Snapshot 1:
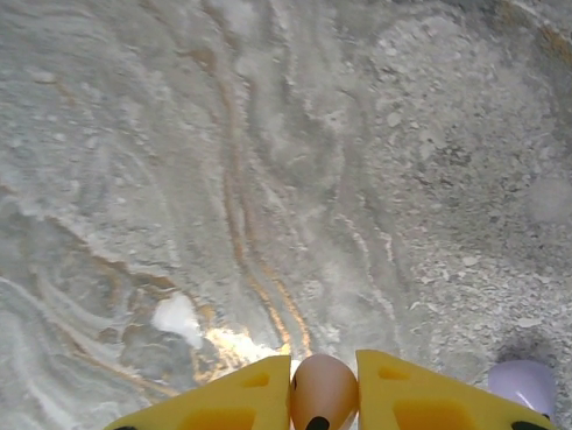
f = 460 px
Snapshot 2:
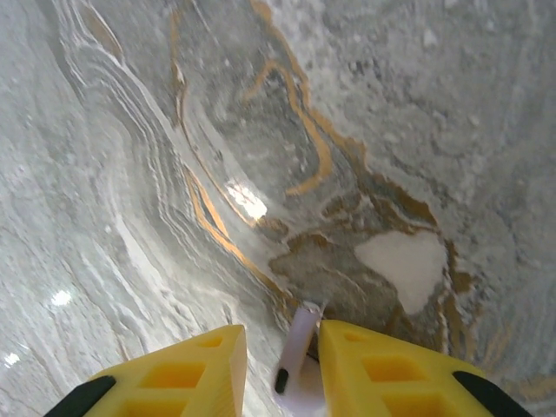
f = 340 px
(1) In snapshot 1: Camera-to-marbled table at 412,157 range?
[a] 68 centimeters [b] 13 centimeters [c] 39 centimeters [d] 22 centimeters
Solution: [b] 13 centimeters
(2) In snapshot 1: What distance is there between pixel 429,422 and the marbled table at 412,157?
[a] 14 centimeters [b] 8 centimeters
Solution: [b] 8 centimeters
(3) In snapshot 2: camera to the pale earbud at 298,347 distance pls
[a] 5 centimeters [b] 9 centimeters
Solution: [b] 9 centimeters
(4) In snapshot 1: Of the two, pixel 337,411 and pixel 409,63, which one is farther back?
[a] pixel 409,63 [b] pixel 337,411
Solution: [a] pixel 409,63
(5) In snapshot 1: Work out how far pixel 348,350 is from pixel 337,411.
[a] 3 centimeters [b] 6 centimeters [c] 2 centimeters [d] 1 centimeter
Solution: [b] 6 centimeters
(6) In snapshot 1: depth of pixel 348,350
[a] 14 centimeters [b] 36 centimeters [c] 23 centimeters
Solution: [a] 14 centimeters
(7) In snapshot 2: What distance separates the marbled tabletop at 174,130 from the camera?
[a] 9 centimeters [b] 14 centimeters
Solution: [a] 9 centimeters
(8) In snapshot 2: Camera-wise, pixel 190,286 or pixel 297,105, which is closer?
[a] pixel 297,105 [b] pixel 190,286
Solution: [a] pixel 297,105
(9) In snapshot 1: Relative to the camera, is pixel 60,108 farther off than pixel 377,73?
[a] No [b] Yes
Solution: [b] Yes
